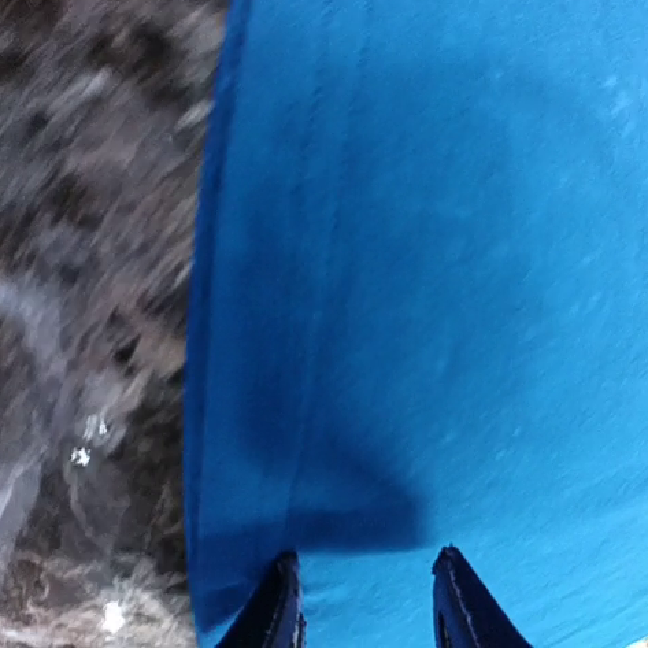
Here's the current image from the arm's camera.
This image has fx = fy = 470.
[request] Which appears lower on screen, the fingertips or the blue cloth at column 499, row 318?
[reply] the fingertips
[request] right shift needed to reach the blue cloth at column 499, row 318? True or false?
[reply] true
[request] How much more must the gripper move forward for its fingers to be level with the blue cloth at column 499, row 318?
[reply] 1.3 centimetres
